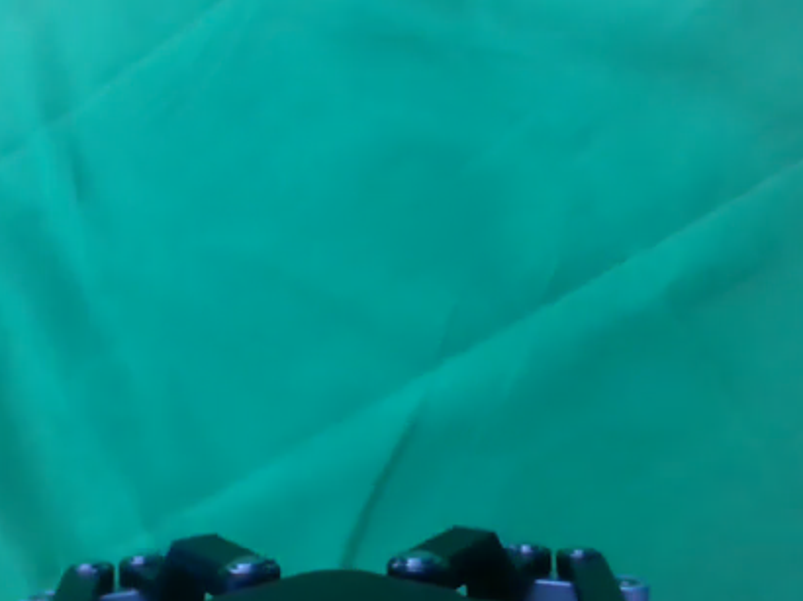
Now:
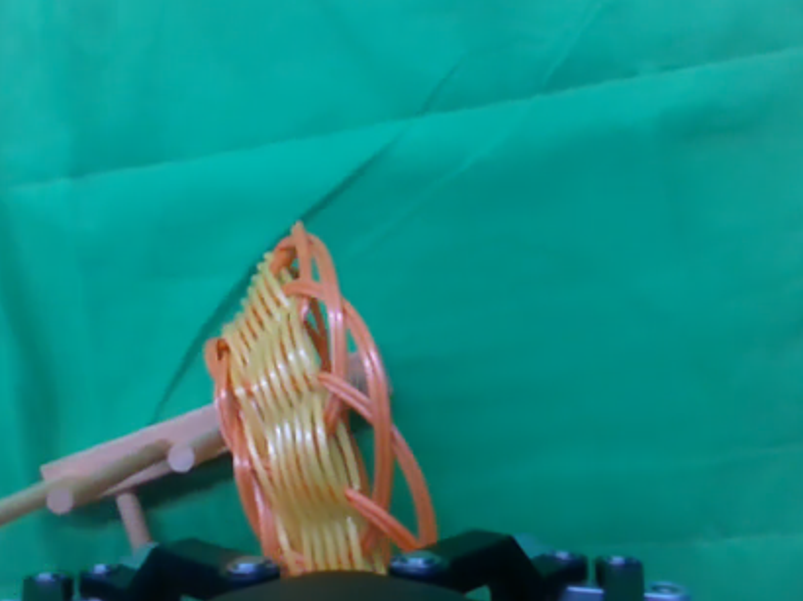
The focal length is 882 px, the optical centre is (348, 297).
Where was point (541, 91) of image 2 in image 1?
[544, 303]
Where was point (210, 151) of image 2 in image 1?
[263, 461]
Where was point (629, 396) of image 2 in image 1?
[748, 556]
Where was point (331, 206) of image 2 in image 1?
[393, 473]
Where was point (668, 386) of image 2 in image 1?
[782, 534]
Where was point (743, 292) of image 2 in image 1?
out of view
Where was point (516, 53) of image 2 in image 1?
[506, 277]
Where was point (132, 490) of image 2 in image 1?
out of view
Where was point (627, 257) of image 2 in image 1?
[691, 427]
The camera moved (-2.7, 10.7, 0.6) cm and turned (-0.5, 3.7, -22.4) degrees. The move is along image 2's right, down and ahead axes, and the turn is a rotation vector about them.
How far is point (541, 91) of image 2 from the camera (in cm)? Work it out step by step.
Match in image 1: (544, 303)
Lens distortion: small
Corrected for the turn = (544, 303) rotated by (0.5, -3.7, 22.4) degrees = (471, 358)
Parallax in y = 358 - 91 = 267 px
Pixels from centre = 358 - 297 = 61 px
Depth = (focal length · move down - pixels from centre · move ahead) / parallax = (882 · 10.7 - 61 · 0.6) / 267 = (9437.4 - 36.6) / 267 = 9400.8 / 267 = 35.2 cm
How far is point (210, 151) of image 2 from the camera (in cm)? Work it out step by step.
Match in image 1: (263, 461)
Lens distortion: small
Corrected for the turn = (263, 461) rotated by (0.5, -3.7, 22.4) degrees = (151, 399)
Parallax in y = 399 - 151 = 248 px
Pixels from centre = 399 - 297 = 102 px
Depth = (focal length · move down - pixels from centre · move ahead) / parallax = (882 · 10.7 - 102 · 0.6) / 248 = (9437.4 - 61.2) / 248 = 9376.2 / 248 = 37.8 cm
